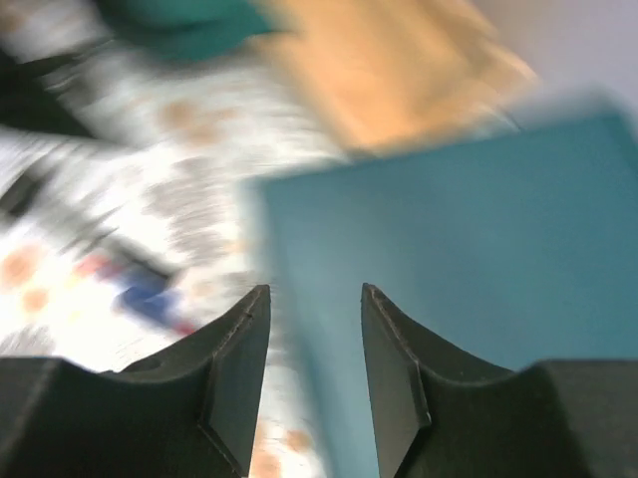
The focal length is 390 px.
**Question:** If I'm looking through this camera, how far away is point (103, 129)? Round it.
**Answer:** 0.22m.

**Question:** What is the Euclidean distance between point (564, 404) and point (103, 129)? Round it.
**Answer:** 0.25m.

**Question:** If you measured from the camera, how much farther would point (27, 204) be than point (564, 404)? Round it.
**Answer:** 0.38m.

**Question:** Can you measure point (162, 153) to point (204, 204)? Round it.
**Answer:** 0.08m.

